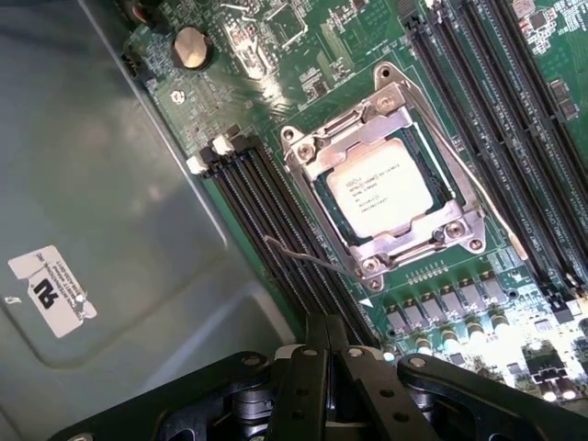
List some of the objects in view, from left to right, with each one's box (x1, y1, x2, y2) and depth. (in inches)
green motherboard: [123, 0, 588, 395], 6.0 in
black RAM slot: [212, 175, 311, 322], 8.5 in
black RAM slot: [404, 16, 550, 284], 6.4 in
black RAM slot: [458, 2, 588, 283], 5.8 in
black RAM slot: [483, 0, 588, 209], 5.7 in

